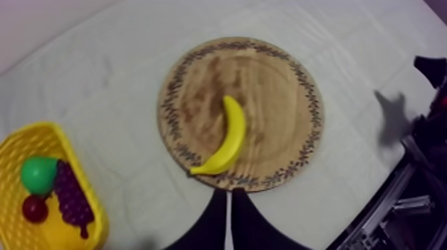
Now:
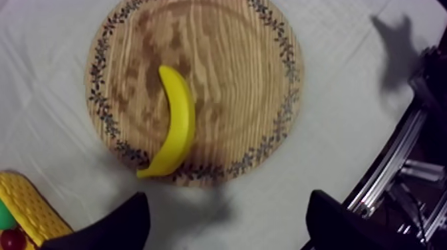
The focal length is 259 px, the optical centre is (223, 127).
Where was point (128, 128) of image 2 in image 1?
[188, 135]
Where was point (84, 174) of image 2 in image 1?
[136, 164]
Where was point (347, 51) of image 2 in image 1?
[355, 113]
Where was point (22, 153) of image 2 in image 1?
[78, 134]
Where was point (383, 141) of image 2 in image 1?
[379, 182]
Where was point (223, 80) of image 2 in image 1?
[267, 116]
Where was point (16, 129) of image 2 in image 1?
[79, 113]
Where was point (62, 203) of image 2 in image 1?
[104, 185]
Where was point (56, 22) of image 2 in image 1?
[142, 43]
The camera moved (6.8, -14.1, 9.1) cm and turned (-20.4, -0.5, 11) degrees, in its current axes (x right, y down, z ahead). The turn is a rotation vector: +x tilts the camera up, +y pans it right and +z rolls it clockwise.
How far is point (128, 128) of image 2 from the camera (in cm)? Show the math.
In image 1: (188, 135)
Lens distortion: too large to triangulate
Depth by eye ≈ 36.1 cm
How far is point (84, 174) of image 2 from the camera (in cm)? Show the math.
In image 1: (136, 164)
Lens distortion: too large to triangulate
Depth by eye ≈ 36.7 cm
